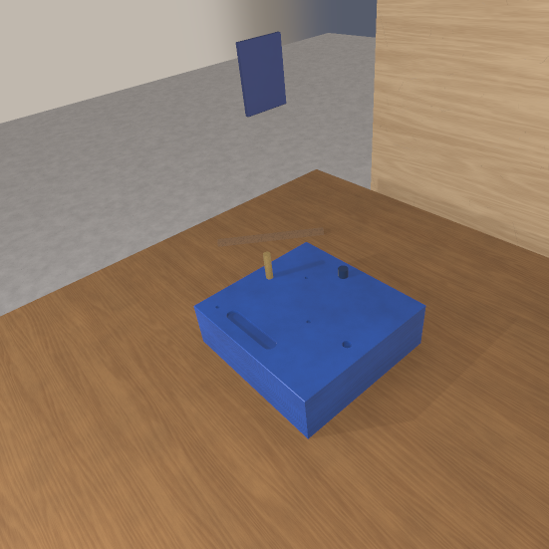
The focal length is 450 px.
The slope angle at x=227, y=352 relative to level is 90 degrees.
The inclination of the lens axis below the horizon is 37 degrees.
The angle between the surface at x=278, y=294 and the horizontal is 0 degrees.
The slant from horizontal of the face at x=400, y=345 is 90 degrees.
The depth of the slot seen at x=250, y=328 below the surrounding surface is 4 millimeters.
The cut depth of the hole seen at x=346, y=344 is 7 millimeters.
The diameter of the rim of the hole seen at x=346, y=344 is 9 millimeters.
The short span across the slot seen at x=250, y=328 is 15 millimeters.
